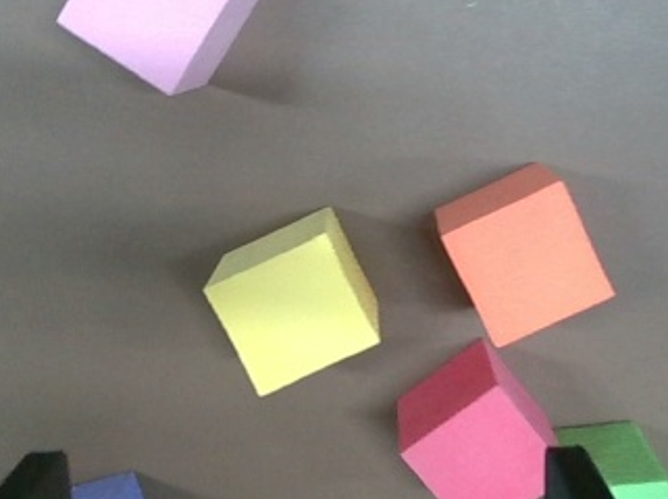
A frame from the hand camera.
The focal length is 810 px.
**lateral/vertical alignment correction for the pink block seen at x=161, y=5
[A] left 2.9 inches, down 4.2 inches [B] left 2.9 inches, up 4.2 inches [C] right 2.9 inches, down 4.2 inches [D] right 2.9 inches, up 4.2 inches**
[B]

**gripper axis vs the yellow block seen at x=290, y=296: inside 0.6 inches?
[A] No [B] Yes**
[A]

**Along the direction of approach, how far does the yellow block seen at x=290, y=296 lie ahead of the tips?
[A] 8.2 inches [B] 4.0 inches**
[A]

**Given the gripper's current pointing direction, how far ahead of the fingertips is the pink block seen at x=161, y=5?
[A] 3.6 inches [B] 17.0 inches [C] 7.8 inches [D] 36.9 inches**
[C]

